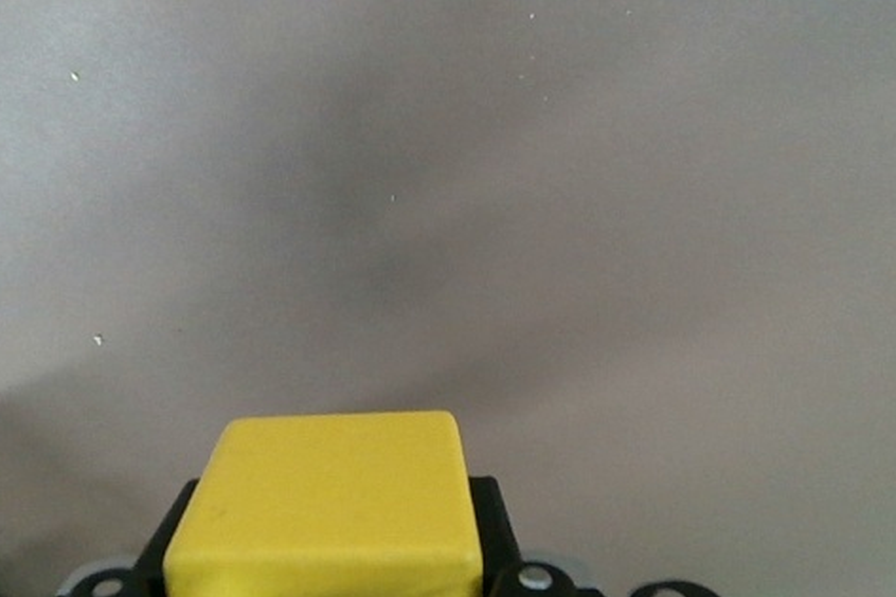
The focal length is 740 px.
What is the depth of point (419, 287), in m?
0.36
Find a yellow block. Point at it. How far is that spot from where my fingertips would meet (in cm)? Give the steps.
Where the fingertips would meet: pixel (340, 510), depth ≈ 16.4 cm
Yellow block: pixel (322, 558), depth ≈ 12.0 cm
Forward = object depth - fingertip depth = 12.0 - 16.4 = -4.4 cm
Right of the fingertips ≈ 0.0 cm
Down from the fingertips ≈ -0.8 cm
Distance = √(forward² + right² + down²) = √((-4.4)² + 0.0² + (-0.8)²) = 4.5 cm
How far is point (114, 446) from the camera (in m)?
0.46
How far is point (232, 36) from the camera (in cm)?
31.0
